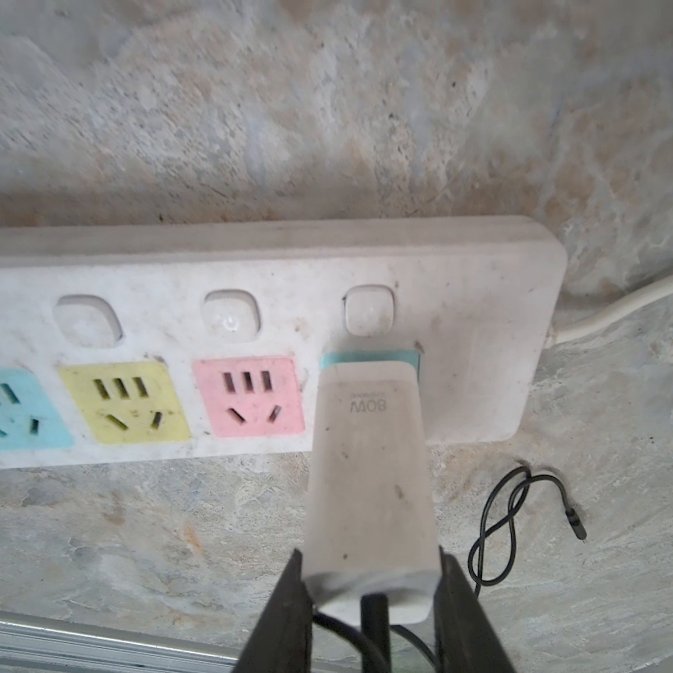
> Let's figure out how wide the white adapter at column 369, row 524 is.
~1.2 in
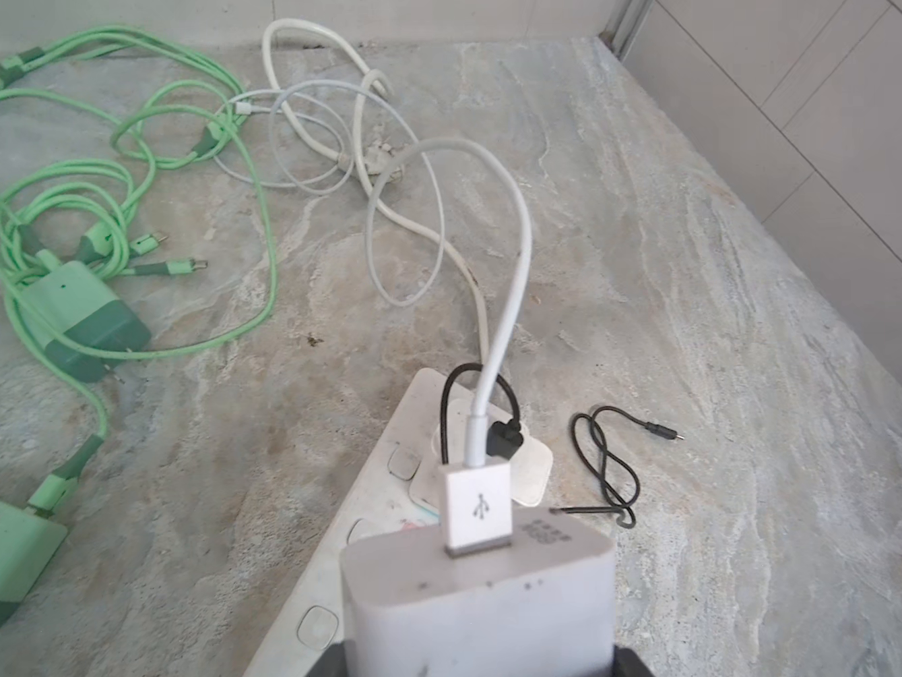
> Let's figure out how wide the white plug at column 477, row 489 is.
~0.5 in
